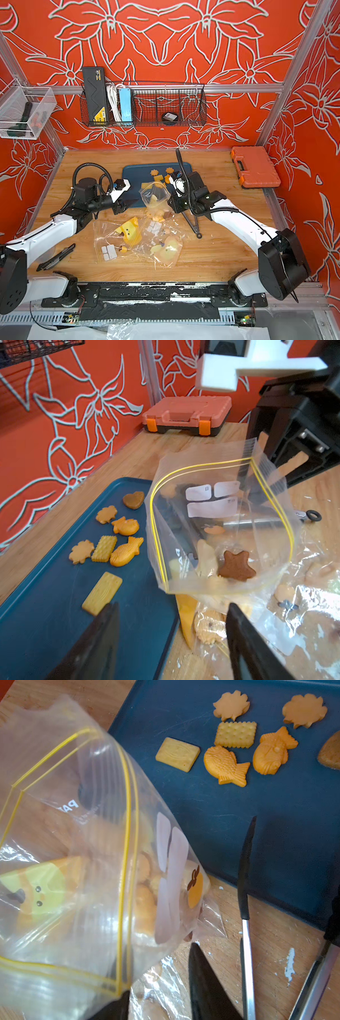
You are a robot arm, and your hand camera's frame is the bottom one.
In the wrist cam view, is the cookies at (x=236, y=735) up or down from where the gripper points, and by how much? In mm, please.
up: 98 mm
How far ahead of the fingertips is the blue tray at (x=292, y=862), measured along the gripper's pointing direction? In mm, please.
114 mm
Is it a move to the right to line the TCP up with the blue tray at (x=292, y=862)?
yes
